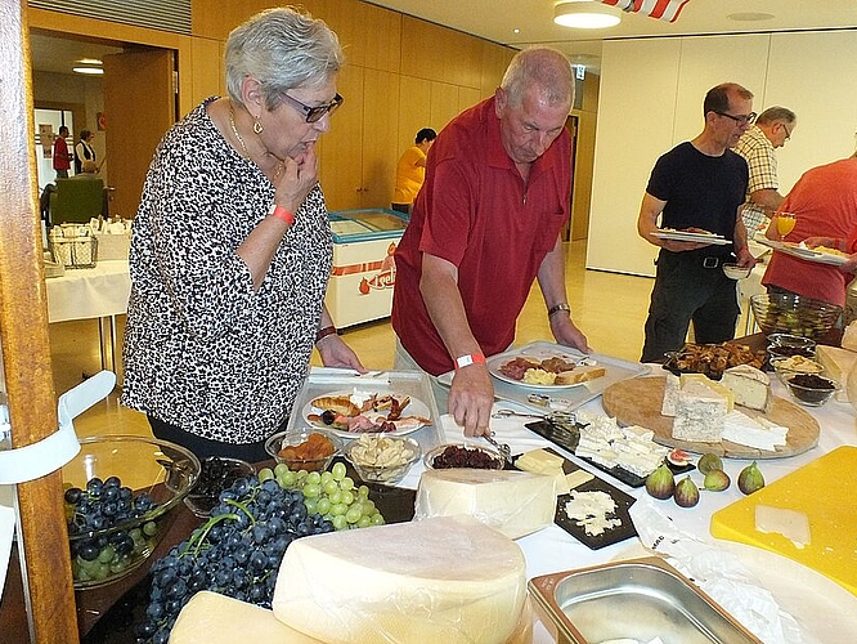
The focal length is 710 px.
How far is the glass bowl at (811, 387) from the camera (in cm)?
189.3
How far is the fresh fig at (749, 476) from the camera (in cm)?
134.3
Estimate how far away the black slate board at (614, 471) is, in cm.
153.7
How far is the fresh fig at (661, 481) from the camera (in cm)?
131.7
